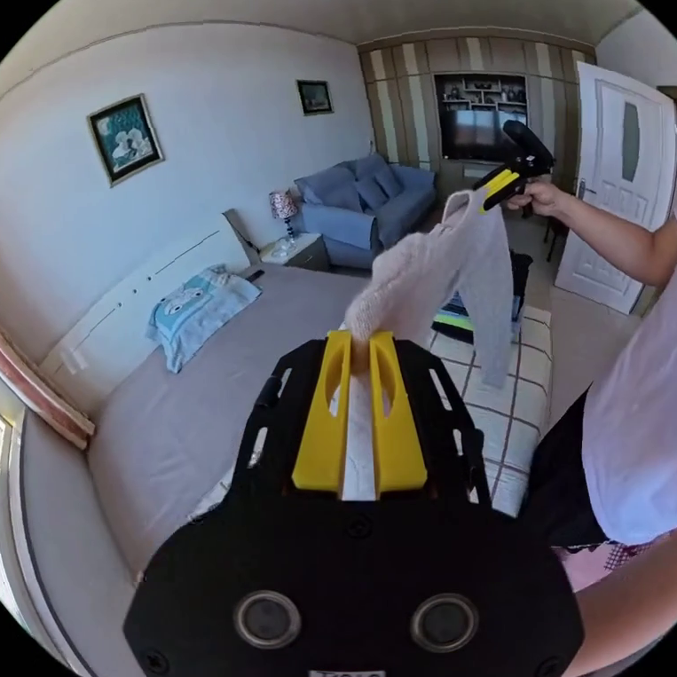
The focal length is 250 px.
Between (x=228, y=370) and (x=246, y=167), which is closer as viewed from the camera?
(x=228, y=370)

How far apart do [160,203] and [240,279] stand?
3.247 feet

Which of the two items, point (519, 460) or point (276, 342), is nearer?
point (519, 460)

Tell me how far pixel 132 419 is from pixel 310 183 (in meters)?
2.769

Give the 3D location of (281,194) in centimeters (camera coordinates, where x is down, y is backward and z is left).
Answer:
(-148.8, -229.9, 60.1)

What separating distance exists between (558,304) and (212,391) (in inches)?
112.77

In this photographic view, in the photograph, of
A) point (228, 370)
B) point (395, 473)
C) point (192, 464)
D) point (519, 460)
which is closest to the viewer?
point (395, 473)

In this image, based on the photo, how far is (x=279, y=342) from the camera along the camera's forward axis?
53.18 inches

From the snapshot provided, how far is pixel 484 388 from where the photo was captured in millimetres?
821

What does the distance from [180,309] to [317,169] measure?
239.7 cm

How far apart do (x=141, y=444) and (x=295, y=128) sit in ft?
10.983

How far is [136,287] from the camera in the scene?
5.117ft

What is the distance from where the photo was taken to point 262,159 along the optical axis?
2142 mm

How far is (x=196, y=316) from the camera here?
62.13 inches

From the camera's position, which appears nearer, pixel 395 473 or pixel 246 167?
pixel 395 473

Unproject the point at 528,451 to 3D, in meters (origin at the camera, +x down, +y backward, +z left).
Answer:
(0.373, -0.620, -0.618)

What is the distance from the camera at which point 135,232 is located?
1.473 meters

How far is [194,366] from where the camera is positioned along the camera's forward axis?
1385 mm

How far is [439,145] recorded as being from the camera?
3.023 meters

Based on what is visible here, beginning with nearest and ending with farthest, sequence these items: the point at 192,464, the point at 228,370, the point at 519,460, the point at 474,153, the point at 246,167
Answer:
the point at 519,460 < the point at 192,464 < the point at 228,370 < the point at 246,167 < the point at 474,153

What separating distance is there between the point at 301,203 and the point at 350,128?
1770 millimetres

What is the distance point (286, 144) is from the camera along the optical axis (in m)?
2.284

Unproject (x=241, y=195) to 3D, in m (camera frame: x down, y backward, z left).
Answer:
(-1.402, -2.117, 0.966)
